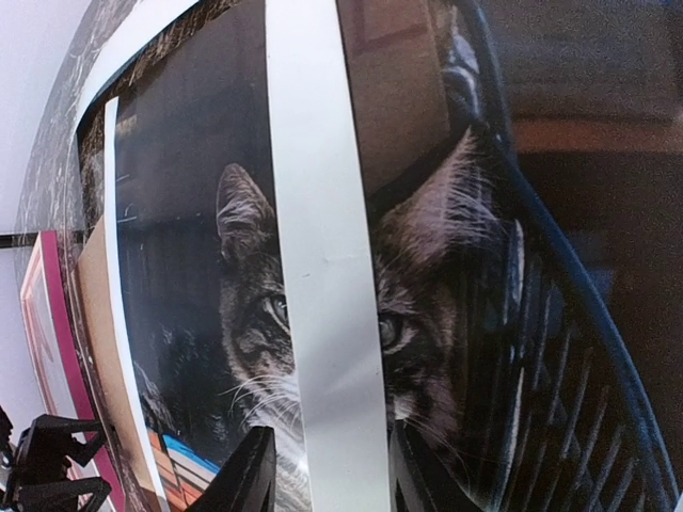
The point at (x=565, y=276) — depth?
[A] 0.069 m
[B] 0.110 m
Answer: [A] 0.069 m
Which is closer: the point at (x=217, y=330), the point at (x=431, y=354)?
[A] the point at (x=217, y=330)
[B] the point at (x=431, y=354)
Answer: [B] the point at (x=431, y=354)
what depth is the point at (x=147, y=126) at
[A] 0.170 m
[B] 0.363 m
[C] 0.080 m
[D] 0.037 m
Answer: [A] 0.170 m
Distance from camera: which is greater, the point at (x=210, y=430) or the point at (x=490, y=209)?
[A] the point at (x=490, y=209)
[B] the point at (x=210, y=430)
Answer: [B] the point at (x=210, y=430)
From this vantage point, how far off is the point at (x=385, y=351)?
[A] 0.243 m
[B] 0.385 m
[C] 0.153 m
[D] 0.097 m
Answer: [D] 0.097 m
